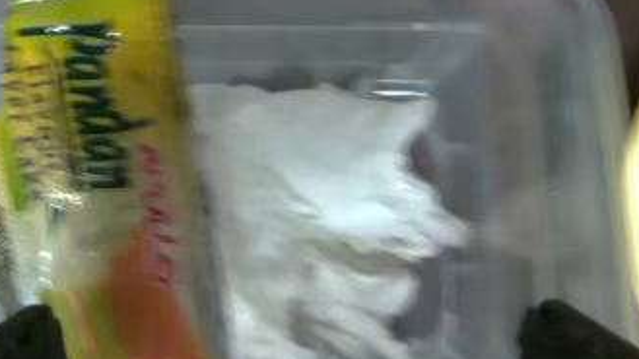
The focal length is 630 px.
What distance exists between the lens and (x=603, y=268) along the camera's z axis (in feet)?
0.822

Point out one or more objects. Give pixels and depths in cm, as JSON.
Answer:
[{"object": "crumpled white napkin", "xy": [323, 239], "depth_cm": 21.9}, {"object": "yellow-green wrapper", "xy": [100, 191], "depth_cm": 13.3}]

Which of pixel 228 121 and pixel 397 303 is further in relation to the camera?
pixel 397 303

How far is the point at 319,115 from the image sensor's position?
212 mm

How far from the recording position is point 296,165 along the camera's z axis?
209mm

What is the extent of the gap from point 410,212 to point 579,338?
5.56 inches

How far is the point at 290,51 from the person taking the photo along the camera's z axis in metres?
0.248

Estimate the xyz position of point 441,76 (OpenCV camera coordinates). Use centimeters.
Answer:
(4.9, -4.1, 25.3)

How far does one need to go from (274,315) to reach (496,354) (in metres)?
0.088

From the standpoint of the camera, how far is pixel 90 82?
5.17 inches

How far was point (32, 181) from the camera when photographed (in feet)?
0.440

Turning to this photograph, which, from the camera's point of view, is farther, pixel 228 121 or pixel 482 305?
pixel 482 305

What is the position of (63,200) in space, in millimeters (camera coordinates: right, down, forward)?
(-55, 5, 133)

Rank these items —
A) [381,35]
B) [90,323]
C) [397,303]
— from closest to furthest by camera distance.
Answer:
[90,323] < [397,303] < [381,35]

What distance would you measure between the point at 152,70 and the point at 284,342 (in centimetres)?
12.2

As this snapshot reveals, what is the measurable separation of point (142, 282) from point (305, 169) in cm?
8.7

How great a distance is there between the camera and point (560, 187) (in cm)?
25.1

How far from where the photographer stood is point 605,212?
251mm
